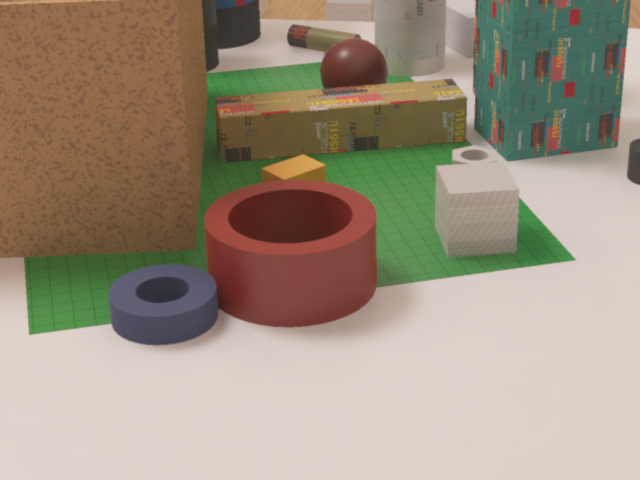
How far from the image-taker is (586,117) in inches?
37.69

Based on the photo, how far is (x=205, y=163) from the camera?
3.173 feet

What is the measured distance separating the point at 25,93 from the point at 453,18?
0.515 metres

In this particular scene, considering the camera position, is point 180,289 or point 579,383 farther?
point 180,289

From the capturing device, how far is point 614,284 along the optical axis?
785mm

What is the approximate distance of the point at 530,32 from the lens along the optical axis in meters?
0.914

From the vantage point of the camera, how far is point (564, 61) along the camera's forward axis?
93.2cm

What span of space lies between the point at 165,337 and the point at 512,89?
0.348 metres

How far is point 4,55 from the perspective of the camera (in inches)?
30.43

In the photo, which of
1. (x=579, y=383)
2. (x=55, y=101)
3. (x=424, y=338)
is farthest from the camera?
(x=55, y=101)

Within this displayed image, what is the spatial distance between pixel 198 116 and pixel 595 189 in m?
0.295

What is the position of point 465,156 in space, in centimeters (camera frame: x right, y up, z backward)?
(10.7, 6.2, -93.6)

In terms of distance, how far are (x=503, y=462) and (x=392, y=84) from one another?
44.5 cm

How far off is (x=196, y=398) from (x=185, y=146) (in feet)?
0.625

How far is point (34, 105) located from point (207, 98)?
0.317m

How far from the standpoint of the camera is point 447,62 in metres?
1.163

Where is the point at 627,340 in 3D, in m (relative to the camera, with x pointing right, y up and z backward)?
(0.176, -0.057, -0.726)

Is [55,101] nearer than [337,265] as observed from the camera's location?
No

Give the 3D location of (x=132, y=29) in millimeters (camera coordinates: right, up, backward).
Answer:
(-114, 128, -770)

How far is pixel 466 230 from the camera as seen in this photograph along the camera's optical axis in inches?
32.04

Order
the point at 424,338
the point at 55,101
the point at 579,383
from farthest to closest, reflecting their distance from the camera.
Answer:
the point at 55,101
the point at 424,338
the point at 579,383

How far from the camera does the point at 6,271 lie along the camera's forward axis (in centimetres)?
81.8

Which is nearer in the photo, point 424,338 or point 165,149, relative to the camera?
point 424,338
